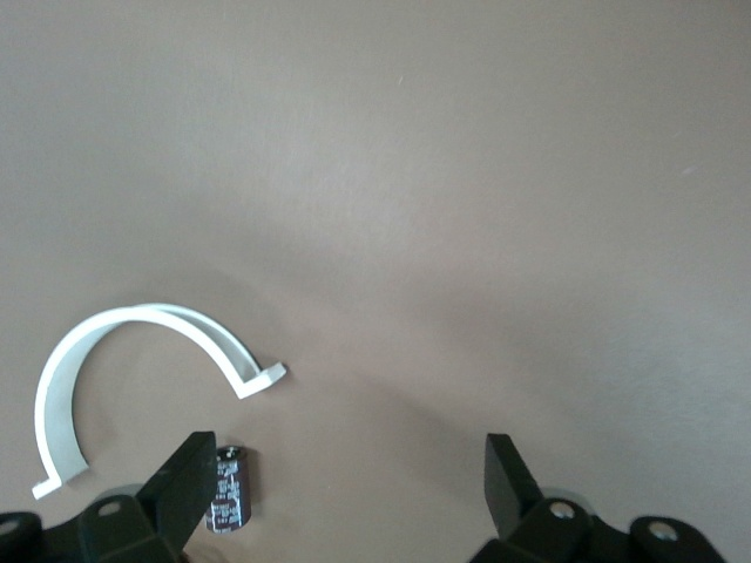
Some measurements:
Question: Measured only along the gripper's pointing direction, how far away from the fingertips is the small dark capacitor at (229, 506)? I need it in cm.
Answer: 12.0 centimetres

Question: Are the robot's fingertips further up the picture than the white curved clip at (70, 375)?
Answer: No

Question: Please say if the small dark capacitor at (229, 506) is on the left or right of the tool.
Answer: Left

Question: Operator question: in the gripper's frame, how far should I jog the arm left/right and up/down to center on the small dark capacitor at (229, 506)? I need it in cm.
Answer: Left by 8.7 centimetres, down by 9.1 centimetres

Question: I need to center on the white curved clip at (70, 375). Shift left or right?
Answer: Left

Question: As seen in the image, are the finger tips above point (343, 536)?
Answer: Yes

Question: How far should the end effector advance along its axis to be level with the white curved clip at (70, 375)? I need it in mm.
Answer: 156 millimetres

